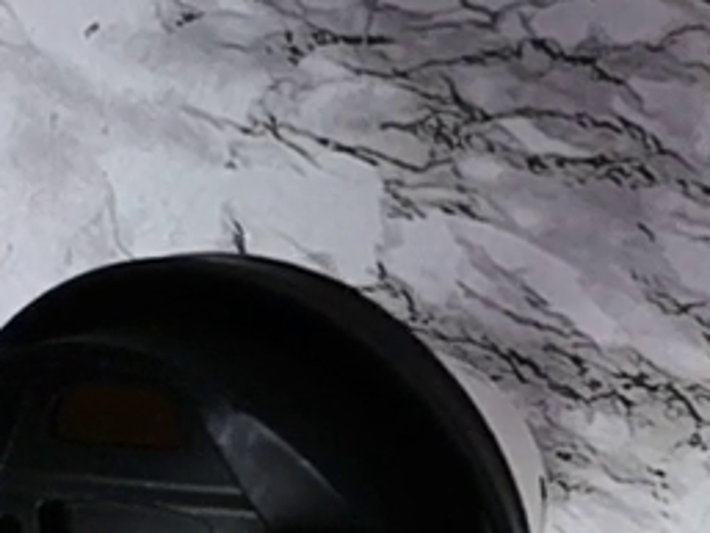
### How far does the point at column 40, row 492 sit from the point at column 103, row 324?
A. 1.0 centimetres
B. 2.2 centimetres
B. 2.2 centimetres

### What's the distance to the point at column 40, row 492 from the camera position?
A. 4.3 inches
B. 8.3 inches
A. 4.3 inches

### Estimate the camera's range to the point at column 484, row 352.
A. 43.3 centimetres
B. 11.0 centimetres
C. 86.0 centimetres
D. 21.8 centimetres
D. 21.8 centimetres

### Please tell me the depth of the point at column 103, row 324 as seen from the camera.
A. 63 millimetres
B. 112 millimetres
B. 112 millimetres

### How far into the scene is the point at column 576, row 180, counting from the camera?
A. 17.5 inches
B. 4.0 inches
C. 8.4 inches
C. 8.4 inches

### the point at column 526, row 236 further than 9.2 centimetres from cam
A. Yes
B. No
A. Yes

